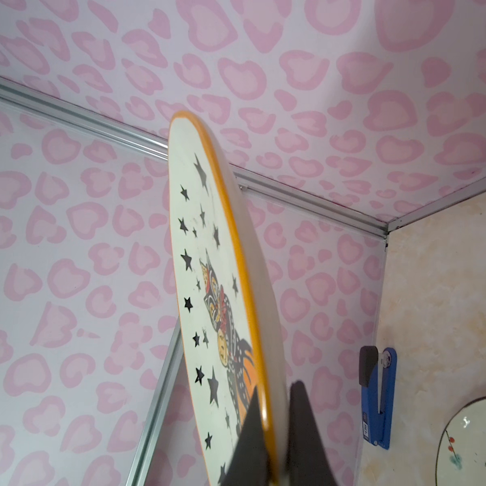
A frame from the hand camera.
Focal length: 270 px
Input: Of the two sideways gaps around the blue stapler, is the gap to the left border the smaller one?
Output: no
Input: Suppose the blue stapler and a cup placed at the exact middle of the image trade positions. Which way does the cup travel, right or left?
Output: right
